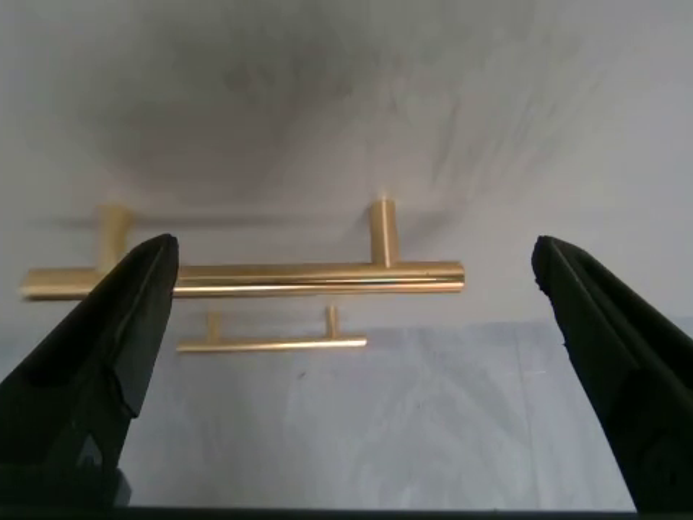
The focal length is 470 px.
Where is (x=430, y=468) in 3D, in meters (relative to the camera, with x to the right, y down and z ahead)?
(0.093, 0.232, 0.532)

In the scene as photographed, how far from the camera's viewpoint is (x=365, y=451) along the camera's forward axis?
52.8 cm

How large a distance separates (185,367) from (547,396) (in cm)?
42.2

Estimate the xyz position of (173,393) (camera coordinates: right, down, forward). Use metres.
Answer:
(-0.192, 0.149, 0.521)

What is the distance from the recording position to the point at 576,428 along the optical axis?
0.564 m

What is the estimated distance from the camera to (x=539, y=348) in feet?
1.915

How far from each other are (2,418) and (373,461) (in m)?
0.497

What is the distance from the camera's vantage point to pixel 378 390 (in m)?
0.547

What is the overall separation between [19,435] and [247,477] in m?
0.481

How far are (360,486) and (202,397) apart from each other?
0.198 meters

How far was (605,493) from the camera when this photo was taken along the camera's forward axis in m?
0.550

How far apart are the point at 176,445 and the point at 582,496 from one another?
1.494ft

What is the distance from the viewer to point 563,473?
0.549 m

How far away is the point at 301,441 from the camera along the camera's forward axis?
523 mm

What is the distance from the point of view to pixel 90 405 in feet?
0.288

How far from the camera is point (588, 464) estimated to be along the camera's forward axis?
55.5cm

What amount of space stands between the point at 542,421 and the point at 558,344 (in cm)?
9.4

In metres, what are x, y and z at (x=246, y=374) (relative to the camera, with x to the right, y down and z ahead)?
(-0.114, 0.130, 0.535)
